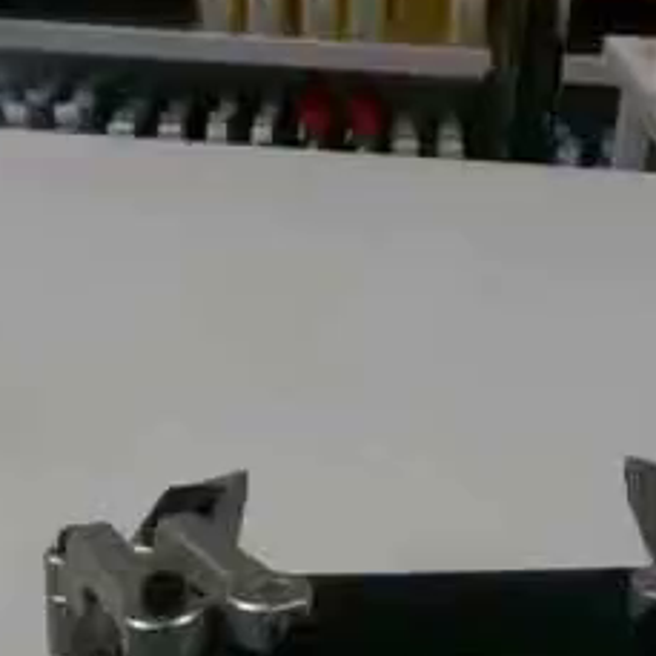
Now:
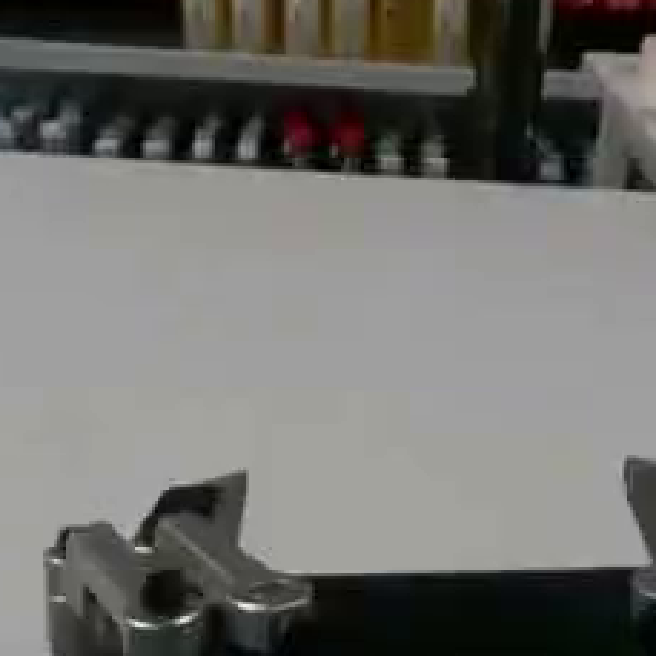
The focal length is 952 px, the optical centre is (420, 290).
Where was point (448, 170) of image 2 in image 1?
[464, 152]
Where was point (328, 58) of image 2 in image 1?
[343, 40]
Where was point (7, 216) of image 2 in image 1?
[15, 193]
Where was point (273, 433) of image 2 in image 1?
[284, 416]
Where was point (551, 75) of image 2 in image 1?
[570, 60]
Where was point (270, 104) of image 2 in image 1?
[285, 87]
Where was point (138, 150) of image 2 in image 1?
[151, 132]
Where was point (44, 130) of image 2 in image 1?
[57, 112]
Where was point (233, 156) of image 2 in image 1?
[247, 137]
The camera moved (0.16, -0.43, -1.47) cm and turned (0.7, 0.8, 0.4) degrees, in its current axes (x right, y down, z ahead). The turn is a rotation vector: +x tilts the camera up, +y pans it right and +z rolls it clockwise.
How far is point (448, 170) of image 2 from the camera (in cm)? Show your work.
Same point in image 1: (464, 152)
Lens distortion: small
With the camera's turn undone = (464, 152) rotated by (-0.7, -0.8, -0.4) degrees = (450, 164)
Disparity in y = 164 - 170 = -6 px, too small to triangulate
Depth ≈ 151.6 cm
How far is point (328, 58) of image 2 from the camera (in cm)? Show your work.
Same point in image 1: (343, 40)
Lens distortion: small
With the camera's turn undone = (343, 40) rotated by (-0.7, -0.8, -0.4) degrees = (328, 53)
Disparity in y = 53 - 58 = -5 px, too small to triangulate
Depth ≈ 141.2 cm
